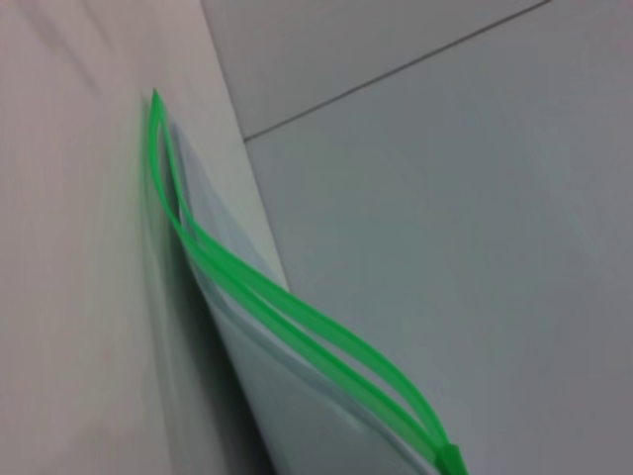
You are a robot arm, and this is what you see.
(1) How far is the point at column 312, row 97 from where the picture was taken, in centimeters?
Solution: 53.2 centimeters
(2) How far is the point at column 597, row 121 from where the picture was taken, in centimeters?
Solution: 46.6 centimeters
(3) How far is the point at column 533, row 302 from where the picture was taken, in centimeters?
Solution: 44.5 centimeters
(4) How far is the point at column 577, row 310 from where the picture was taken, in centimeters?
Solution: 43.7 centimeters
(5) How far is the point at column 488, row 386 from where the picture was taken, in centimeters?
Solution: 44.3 centimeters
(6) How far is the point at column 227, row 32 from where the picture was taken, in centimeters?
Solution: 55.2 centimeters
